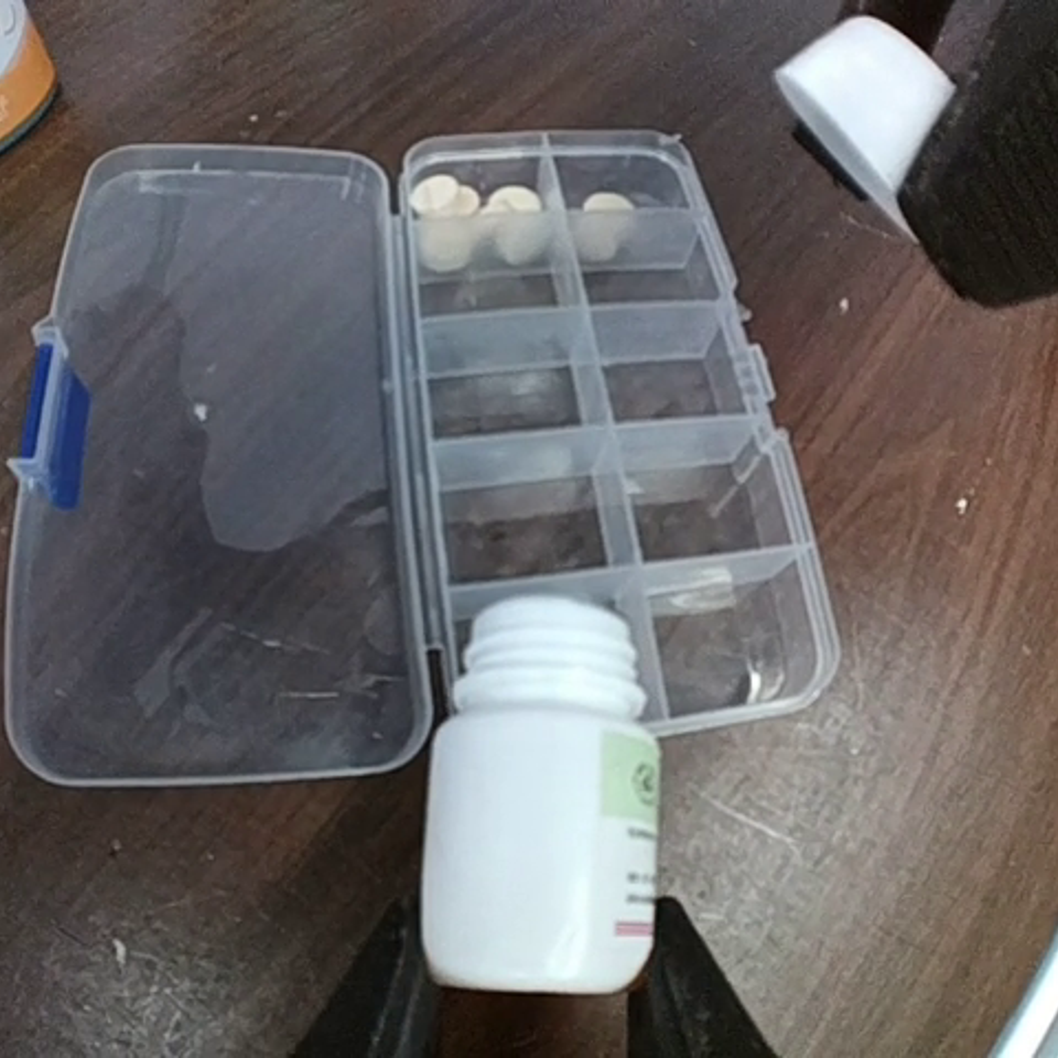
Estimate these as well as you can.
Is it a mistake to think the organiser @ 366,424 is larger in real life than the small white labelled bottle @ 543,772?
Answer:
no
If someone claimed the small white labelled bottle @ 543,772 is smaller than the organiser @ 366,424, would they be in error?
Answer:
no
